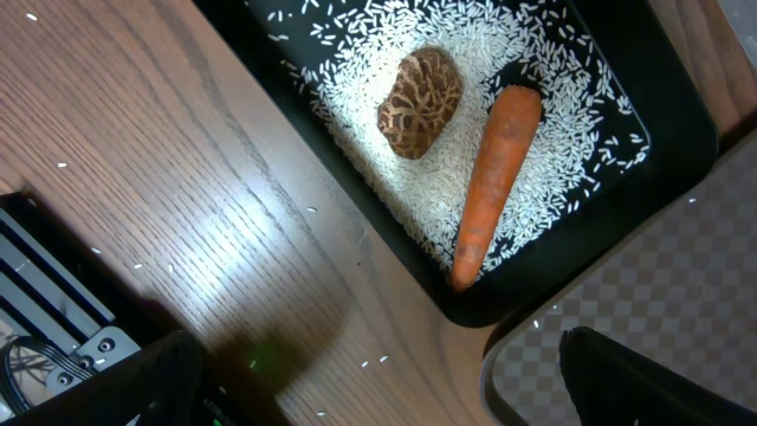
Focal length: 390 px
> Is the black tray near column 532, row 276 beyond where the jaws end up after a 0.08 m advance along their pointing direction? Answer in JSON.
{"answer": true}
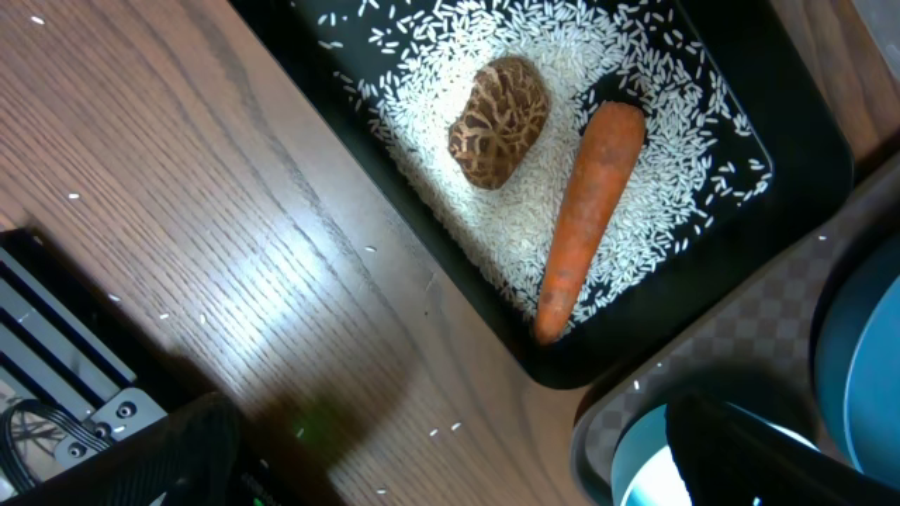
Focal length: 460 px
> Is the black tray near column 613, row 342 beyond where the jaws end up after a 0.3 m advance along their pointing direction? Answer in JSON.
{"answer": false}
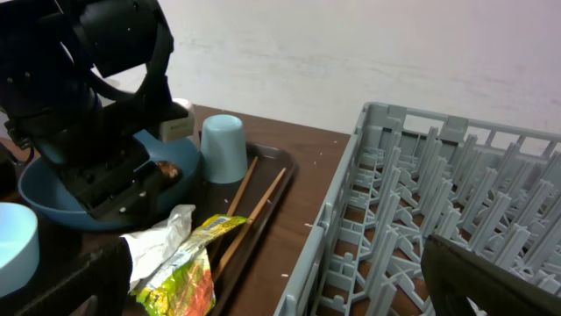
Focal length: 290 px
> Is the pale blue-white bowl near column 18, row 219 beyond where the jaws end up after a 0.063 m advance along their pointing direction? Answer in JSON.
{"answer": true}
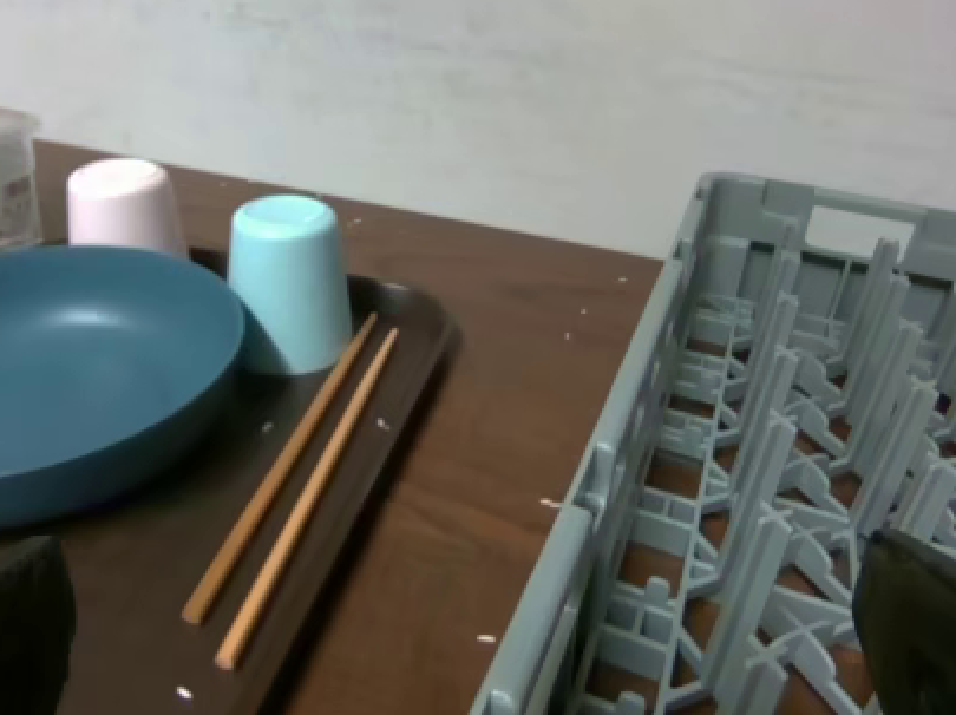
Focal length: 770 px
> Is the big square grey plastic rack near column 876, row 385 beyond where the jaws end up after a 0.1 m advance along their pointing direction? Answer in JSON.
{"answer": true}
